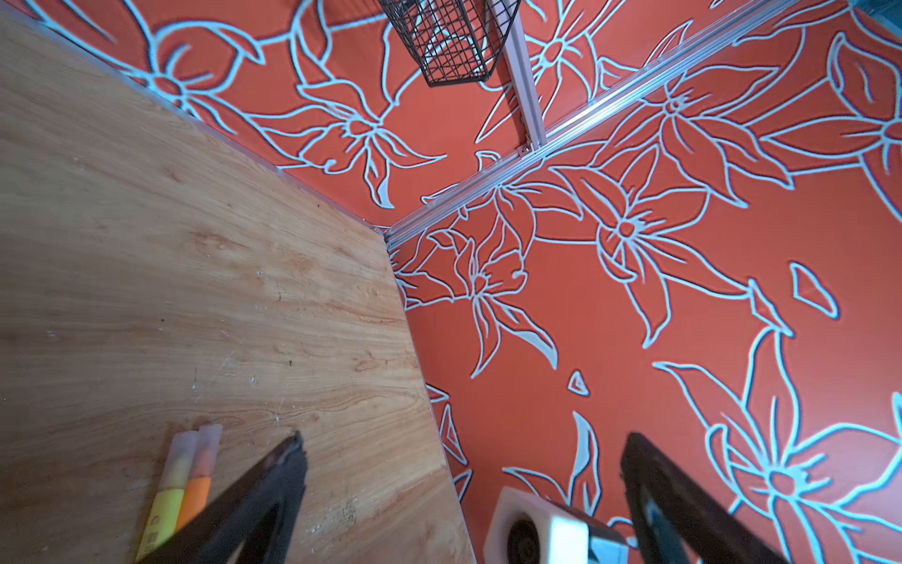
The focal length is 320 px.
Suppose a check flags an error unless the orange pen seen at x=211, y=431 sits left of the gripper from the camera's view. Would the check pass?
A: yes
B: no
A
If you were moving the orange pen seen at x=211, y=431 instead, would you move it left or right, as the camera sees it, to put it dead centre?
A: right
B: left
A
